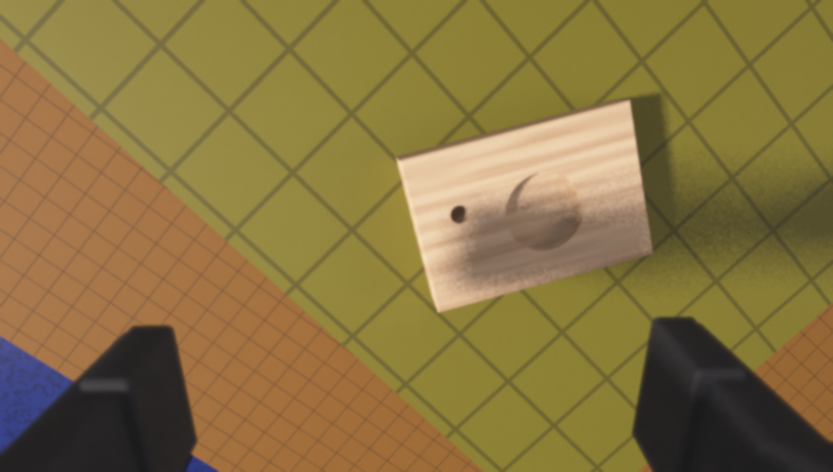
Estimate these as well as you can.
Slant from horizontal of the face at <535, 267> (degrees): 0
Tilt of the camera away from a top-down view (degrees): 14
